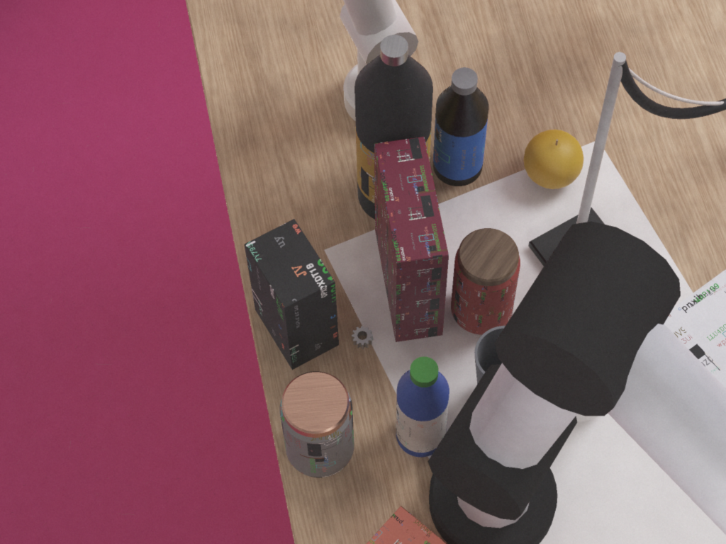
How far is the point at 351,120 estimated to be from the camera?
1.988 metres

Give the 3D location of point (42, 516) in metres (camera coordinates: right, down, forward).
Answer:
(-0.555, 0.422, 2.678)

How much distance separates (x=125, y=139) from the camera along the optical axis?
9.952ft

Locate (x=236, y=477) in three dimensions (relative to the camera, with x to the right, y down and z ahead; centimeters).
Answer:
(-22.1, 35.9, 270.7)

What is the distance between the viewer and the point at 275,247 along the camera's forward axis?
1.714m

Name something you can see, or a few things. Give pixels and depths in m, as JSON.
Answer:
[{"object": "box", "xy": [293, 293], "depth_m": 1.687}, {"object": "jar", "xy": [317, 424], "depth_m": 1.650}]

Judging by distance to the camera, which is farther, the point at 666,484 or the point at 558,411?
the point at 666,484

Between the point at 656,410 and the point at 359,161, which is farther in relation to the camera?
the point at 359,161

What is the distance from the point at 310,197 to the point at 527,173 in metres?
0.272

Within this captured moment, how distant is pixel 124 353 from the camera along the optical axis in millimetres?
2819

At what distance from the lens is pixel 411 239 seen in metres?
1.675

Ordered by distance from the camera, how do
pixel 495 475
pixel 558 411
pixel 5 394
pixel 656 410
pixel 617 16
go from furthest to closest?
pixel 5 394
pixel 617 16
pixel 495 475
pixel 558 411
pixel 656 410

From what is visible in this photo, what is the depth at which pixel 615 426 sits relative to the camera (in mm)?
1788

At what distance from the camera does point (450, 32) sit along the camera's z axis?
6.727 ft

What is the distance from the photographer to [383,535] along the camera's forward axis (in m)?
1.630

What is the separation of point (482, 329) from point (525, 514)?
23.6 centimetres

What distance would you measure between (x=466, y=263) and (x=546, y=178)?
22.2cm

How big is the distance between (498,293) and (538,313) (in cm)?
53.0
